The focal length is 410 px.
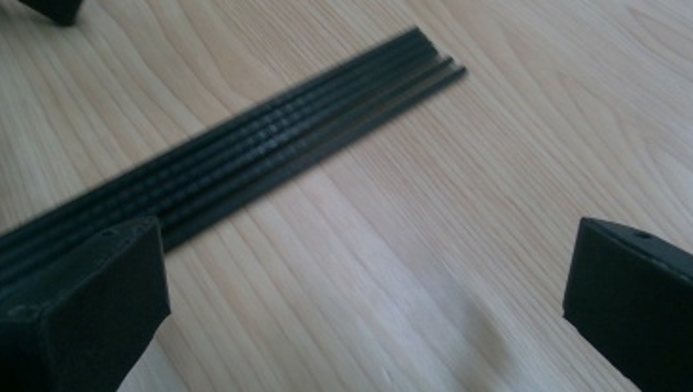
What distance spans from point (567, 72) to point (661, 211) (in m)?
0.064

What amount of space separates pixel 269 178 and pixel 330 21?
0.083 m

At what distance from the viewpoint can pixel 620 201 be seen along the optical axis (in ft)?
0.477

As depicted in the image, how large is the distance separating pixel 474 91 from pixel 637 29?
3.28 inches

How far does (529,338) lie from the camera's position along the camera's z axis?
123 millimetres

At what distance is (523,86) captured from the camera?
168 millimetres

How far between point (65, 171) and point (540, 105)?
0.181 metres

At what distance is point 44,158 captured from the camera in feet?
0.484

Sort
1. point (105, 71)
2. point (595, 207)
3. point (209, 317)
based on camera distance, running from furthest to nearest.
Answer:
point (105, 71) → point (595, 207) → point (209, 317)

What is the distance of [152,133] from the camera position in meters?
0.153

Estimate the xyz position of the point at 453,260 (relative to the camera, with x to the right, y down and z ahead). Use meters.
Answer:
(0.034, 0.021, 0.134)

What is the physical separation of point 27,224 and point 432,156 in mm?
141

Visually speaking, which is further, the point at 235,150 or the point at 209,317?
the point at 235,150

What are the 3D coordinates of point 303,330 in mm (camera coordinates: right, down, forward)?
(-13, 40, 122)

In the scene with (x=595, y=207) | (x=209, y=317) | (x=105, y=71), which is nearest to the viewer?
(x=209, y=317)

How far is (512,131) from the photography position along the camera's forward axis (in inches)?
6.22

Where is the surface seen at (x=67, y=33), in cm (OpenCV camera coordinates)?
(-12.4, -7.2, 17.8)

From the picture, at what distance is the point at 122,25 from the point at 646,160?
0.722 ft

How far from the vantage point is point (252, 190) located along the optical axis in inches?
5.64

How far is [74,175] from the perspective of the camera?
0.144 meters

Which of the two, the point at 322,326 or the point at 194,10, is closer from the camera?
the point at 322,326

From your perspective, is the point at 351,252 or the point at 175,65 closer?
the point at 351,252

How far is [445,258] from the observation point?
0.440 ft
